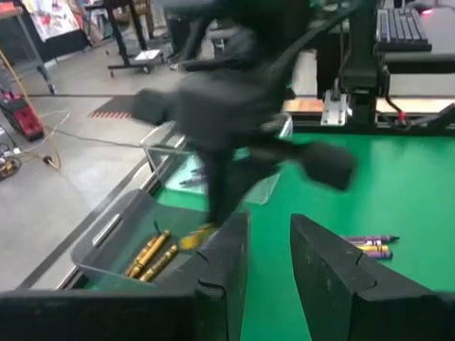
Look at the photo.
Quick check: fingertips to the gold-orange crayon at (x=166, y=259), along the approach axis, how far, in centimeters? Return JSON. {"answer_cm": 26}
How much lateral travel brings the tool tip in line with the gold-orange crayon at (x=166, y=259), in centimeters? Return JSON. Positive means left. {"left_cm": 12}
